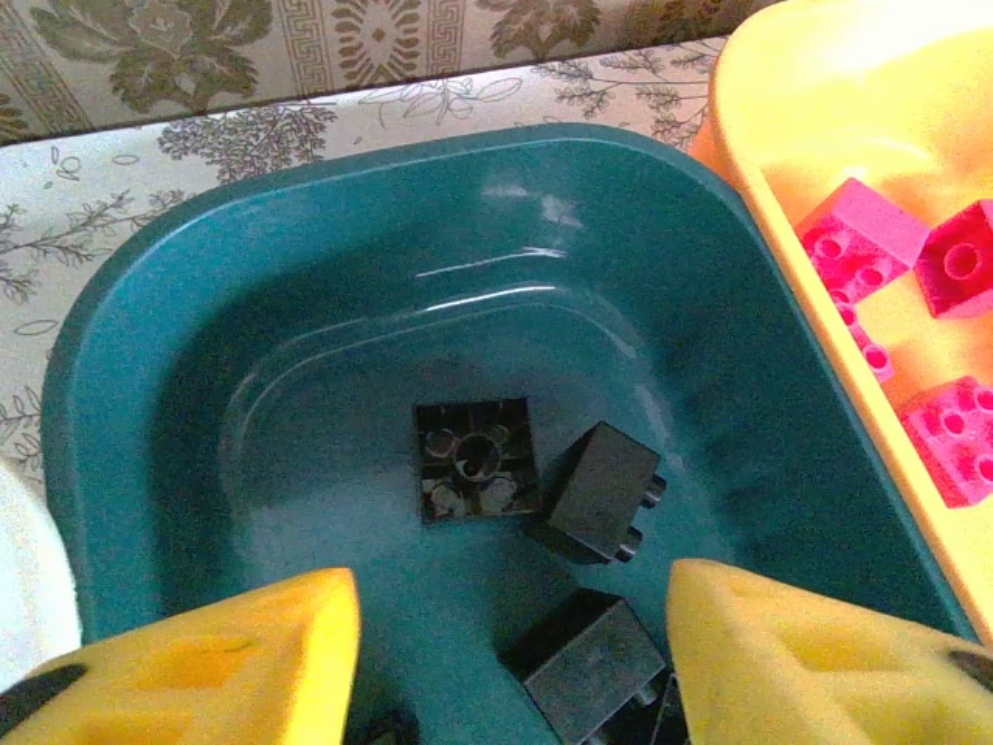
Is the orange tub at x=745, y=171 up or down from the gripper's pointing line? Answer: Up.
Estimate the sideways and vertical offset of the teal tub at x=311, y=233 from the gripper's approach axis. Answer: Left 4.9 cm, up 3.8 cm.
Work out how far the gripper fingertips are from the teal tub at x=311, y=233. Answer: 10.0 cm.
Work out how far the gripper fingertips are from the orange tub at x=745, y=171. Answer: 11.7 cm.
